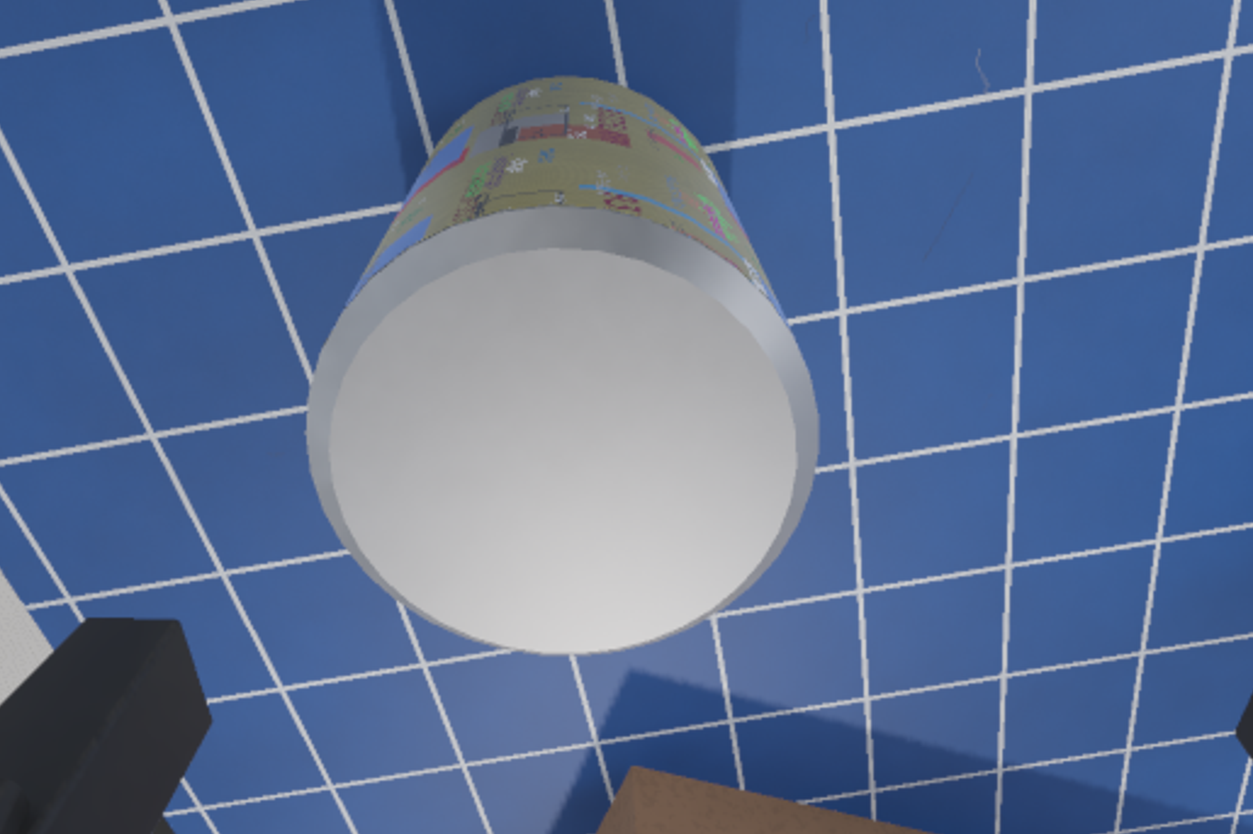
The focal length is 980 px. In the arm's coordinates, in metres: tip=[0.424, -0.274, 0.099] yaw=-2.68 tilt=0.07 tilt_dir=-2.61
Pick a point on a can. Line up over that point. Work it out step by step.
Can: pixel (563, 385)
Going straight down, the gripper lands at: (683, 441)
Offset right in the image ≈ -0.016 m
Offset up in the image ≈ 0.009 m
Image right, in the arm's axes = (cos(yaw), sin(yaw)) = (cos(-2.68), sin(-2.68)) = (-0.895, -0.445)
Image up, in the arm's axes = (-sin(yaw), cos(yaw)) = (0.445, -0.895)
Move = offset right × image right + offset up × image up = -0.016 × (-0.895, -0.445) + 0.009 × (0.445, -0.895) = (0.018, -0.001) m
New position = tip + move = (0.424, -0.274) + (0.018, -0.001) = (0.442, -0.275) m
Distance to move = √(0.018² + (-0.001)²) = 0.018 m
Lined up before the move (within 0.02 m)? 0.018 < 0.02, so yes
